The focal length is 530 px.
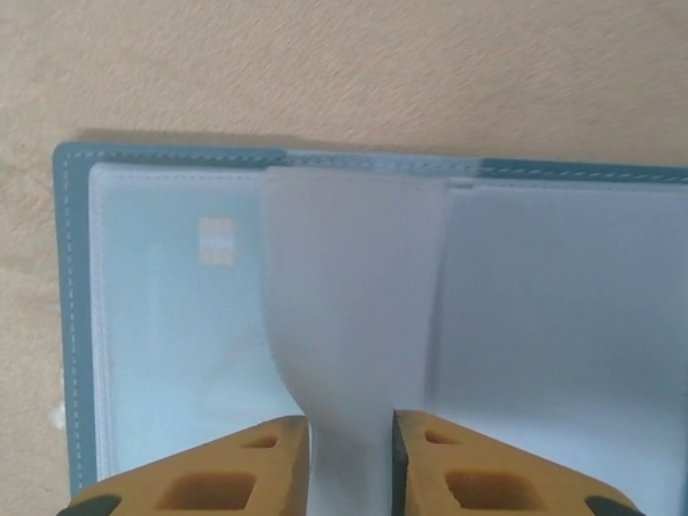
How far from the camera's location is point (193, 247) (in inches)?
5.04

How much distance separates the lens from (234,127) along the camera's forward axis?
12.4 cm

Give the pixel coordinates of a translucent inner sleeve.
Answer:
(350, 290)

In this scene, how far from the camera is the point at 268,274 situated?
0.398ft

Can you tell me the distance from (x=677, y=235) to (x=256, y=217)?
9.3 cm

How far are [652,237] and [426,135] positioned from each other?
5.3cm

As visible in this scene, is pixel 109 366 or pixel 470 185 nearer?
pixel 470 185

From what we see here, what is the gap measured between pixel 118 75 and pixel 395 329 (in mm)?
90

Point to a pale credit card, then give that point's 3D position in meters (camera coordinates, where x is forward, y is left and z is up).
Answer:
(178, 317), at (0.131, 0.041, -0.015)

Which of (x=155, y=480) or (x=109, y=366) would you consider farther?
(x=109, y=366)

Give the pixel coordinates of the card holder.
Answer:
(74, 330)

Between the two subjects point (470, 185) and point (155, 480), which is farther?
point (470, 185)

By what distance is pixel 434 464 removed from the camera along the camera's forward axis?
0.237ft

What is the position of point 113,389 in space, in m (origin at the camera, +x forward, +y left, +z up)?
(0.138, 0.060, -0.034)

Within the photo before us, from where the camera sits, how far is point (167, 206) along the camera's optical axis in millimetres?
128

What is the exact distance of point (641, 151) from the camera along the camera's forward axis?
0.361 feet

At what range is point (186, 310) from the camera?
0.131m

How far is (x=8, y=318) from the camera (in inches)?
5.65

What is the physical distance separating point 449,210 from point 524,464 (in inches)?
2.36

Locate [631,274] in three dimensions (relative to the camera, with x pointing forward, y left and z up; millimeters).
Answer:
(114, -63, -4)
